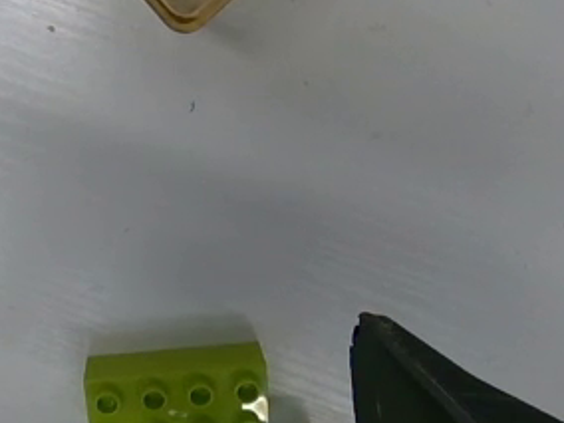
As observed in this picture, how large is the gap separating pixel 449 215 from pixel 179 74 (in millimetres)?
107

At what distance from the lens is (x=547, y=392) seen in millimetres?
310

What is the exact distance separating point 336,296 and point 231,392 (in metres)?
0.05

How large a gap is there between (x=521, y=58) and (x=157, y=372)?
161 mm

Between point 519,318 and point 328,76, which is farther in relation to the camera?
point 519,318

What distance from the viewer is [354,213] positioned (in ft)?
0.91

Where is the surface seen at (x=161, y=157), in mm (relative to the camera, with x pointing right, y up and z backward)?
(-41, 18, -261)

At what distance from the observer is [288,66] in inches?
10.26

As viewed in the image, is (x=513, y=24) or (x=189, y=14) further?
(x=513, y=24)

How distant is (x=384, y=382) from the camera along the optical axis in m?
0.12

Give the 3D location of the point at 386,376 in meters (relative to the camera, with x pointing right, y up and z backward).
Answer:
(0.015, -0.025, -0.119)

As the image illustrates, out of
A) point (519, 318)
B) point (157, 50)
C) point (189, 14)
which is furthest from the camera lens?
point (519, 318)

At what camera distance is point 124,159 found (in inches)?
10.19

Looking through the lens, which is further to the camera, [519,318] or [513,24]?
[519,318]

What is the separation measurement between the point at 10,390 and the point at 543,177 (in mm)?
204

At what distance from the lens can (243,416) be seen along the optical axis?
0.27m

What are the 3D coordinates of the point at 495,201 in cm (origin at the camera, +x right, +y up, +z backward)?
(7.4, 0.3, -28.6)

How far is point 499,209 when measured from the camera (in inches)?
11.30

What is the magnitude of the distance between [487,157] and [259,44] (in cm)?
8.9

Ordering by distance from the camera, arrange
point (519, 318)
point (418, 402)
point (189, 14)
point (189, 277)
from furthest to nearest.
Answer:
point (519, 318)
point (189, 277)
point (189, 14)
point (418, 402)

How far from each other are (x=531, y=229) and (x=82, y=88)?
0.540ft

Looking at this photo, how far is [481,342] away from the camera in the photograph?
300mm

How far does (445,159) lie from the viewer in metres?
0.28
